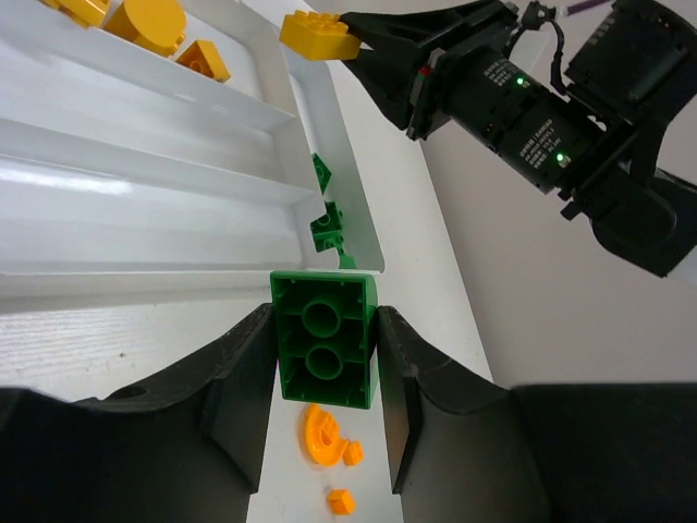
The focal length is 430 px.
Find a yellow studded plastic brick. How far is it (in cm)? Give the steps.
Pixel: (318, 37)
Opposite edges: (281, 33), (358, 39)
Size in the image = √((358 - 281)² + (39 - 33)²) = 77 px
True size ≈ 5.9 cm
Depth = focal length × true size / size in the image = 430 × 5.9 / 77 = 32.9 cm
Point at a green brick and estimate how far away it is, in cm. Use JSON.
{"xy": [325, 309], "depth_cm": 14.2}
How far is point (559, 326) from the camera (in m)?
0.724
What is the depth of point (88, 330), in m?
0.231
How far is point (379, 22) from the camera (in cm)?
32.2
